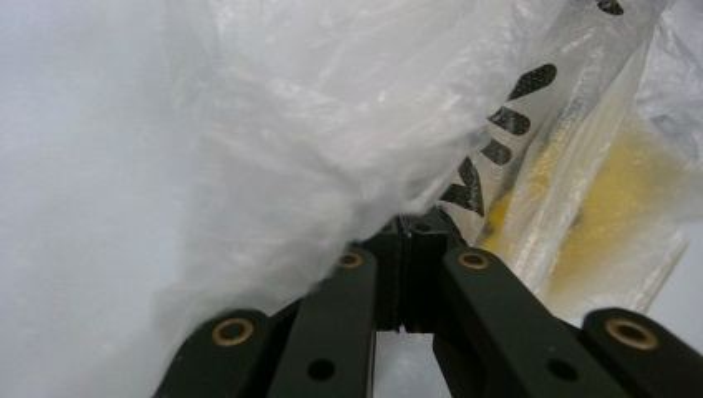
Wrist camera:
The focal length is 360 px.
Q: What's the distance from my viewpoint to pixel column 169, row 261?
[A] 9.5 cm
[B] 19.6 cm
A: [A] 9.5 cm
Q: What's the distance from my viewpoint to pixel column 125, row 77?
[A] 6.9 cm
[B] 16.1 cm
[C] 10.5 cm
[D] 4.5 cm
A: [C] 10.5 cm
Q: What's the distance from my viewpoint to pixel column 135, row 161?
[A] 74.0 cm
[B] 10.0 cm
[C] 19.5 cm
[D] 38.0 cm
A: [B] 10.0 cm
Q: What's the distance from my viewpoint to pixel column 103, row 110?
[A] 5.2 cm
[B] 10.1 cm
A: [B] 10.1 cm
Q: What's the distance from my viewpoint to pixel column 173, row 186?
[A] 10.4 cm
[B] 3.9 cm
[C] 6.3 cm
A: [A] 10.4 cm
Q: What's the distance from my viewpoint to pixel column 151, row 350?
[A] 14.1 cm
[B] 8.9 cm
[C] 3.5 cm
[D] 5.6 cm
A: [B] 8.9 cm
